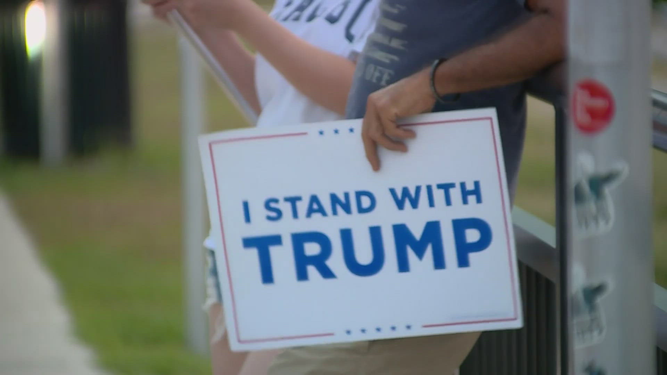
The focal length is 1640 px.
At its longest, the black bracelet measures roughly 0.08 m.
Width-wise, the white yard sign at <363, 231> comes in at 0.57 m.
